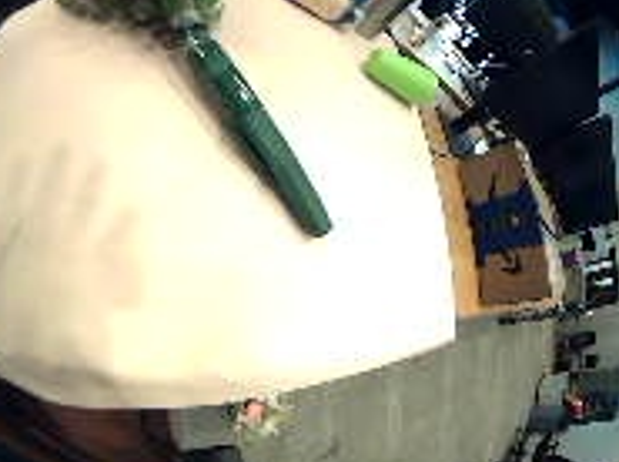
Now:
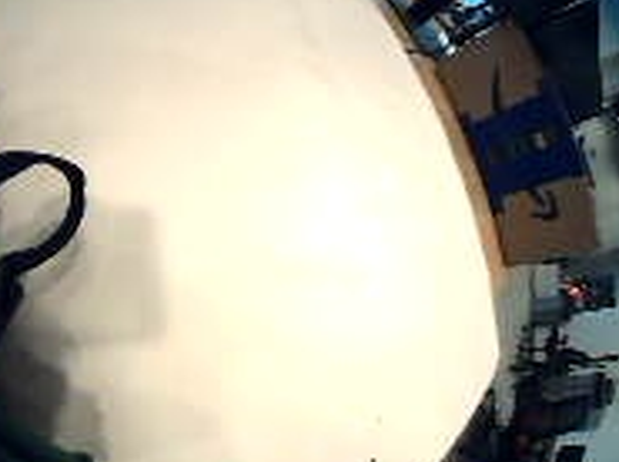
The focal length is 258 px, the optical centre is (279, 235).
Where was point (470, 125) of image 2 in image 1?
[471, 204]
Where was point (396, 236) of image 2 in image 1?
[396, 224]
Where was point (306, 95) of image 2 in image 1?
[374, 166]
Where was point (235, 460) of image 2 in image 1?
[335, 255]
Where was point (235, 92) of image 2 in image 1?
[355, 160]
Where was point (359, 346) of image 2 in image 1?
[376, 249]
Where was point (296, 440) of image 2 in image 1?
[351, 263]
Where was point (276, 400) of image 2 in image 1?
[349, 244]
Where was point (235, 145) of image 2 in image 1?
[353, 175]
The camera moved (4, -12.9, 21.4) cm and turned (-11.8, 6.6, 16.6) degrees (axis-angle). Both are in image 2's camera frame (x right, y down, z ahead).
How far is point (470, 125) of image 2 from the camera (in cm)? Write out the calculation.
In image 1: (471, 204)
Lens distortion: too large to triangulate
Estimated depth ≈ 35.8 cm
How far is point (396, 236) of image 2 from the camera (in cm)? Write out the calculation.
In image 1: (396, 224)
Lens distortion: too large to triangulate
Estimated depth ≈ 13.5 cm
